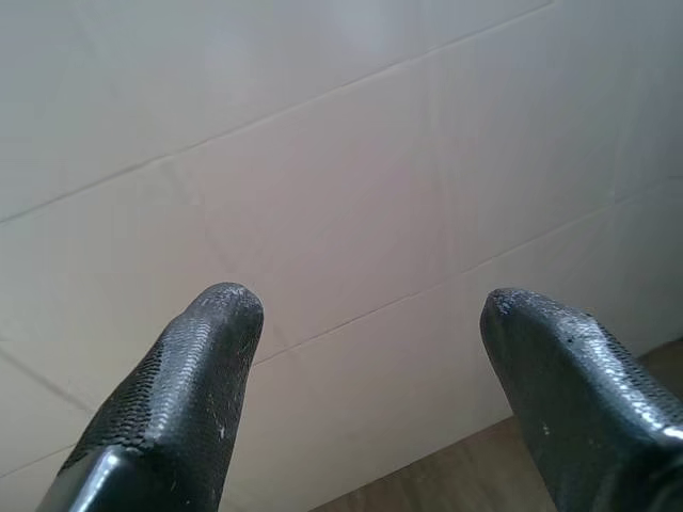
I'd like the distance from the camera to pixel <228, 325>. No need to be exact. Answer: ~82 mm
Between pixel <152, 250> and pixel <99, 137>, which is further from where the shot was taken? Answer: Pixel <152, 250>
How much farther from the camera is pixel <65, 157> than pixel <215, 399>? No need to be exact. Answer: ~197 mm
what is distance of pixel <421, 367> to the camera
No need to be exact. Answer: ~573 mm
